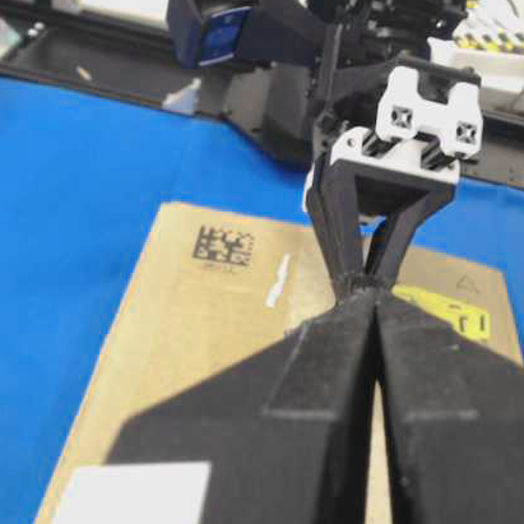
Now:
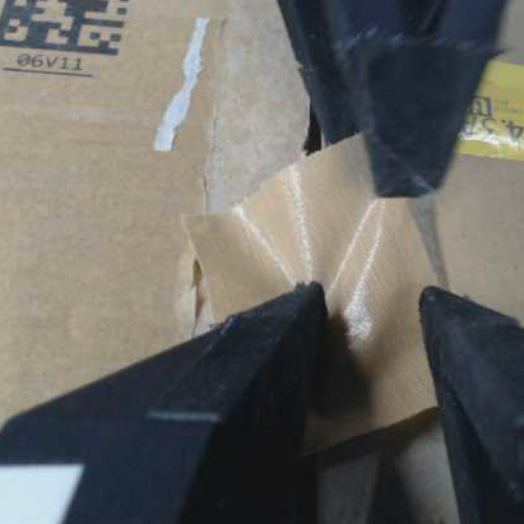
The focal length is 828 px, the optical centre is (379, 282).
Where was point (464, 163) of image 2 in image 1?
hidden
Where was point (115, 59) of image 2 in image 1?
[247, 268]
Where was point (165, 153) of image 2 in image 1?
[270, 308]
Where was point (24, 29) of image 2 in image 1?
[206, 252]
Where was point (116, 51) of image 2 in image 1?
[247, 265]
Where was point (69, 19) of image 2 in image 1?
[226, 250]
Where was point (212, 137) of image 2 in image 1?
[291, 304]
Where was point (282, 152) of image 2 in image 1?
[322, 314]
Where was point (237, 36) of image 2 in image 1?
[303, 266]
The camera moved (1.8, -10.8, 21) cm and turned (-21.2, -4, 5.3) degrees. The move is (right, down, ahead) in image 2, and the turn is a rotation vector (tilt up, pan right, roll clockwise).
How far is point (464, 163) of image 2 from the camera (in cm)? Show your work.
In image 1: hidden, so can't triangulate
Depth by eye: about 20.0 cm
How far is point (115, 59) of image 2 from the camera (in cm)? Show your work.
In image 1: (247, 268)
Lens distortion: small
With the camera's turn undone = (247, 268) rotated by (21.2, 4, -5.3) degrees = (283, -42)
Parallax in x = 283 - 115 = 168 px
Pixels from centre = 283 - 379 = -96 px
Depth = (focal length * move right - pixels from centre * move ahead) / parallax = (828 * 1.8 - (-96) * 21) / 168 = (1490.4 - (-2016)) / 168 = 3506.4 / 168 = 20.9 cm
